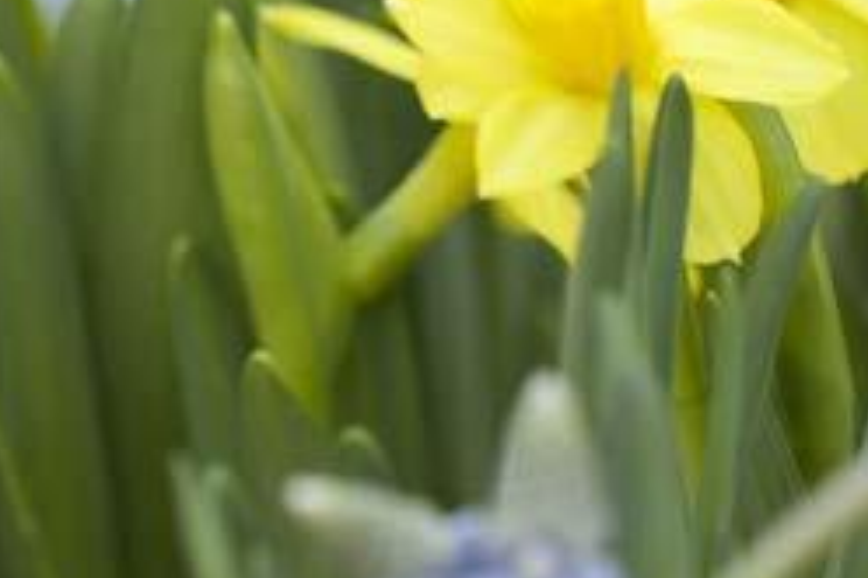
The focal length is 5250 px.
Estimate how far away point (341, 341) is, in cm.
72.5
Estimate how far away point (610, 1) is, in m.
0.646
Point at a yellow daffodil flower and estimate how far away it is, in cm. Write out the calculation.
Position in the image: (582, 50)
Edges: (274, 8), (827, 92)
Apparent size = √((827 − 274)² + (92 − 8)²) = 559 px
True size ≈ 6.9 cm
Distance = focal length × true size / apparent size = 5250 × 6.9 / 559 = 64.8 cm
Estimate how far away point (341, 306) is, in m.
0.721
